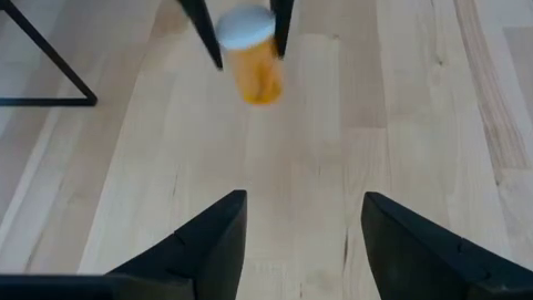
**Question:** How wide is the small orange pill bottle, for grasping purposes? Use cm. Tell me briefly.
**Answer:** 3.4 centimetres, roughly.

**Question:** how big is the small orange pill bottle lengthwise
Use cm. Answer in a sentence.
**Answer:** I make the small orange pill bottle about 7.1 centimetres.

